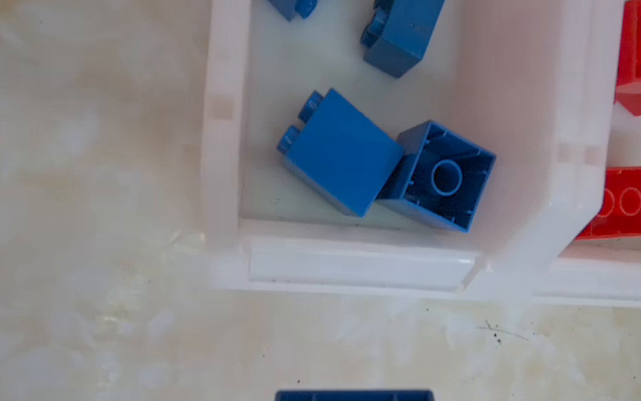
What distance is the upper-centre blue bin at (358, 265) from the camera at? Answer in centimetres. -> The depth is 18.0 cm.
How far into the scene is the point at (279, 399), counting from the camera? Answer in centimetres. -> Roughly 8.8 cm from the viewpoint.
Camera distance of the point at (456, 37)? Answer in centimetres. -> Roughly 22.7 cm from the viewpoint.
Is the point at (3, 300) less than 10 cm from the camera? Answer yes or no. -> No.
How far do you reckon the upper-centre blue bin at (358, 265) is from the point at (141, 167)? Answer in centimetres. -> Roughly 10.2 cm.
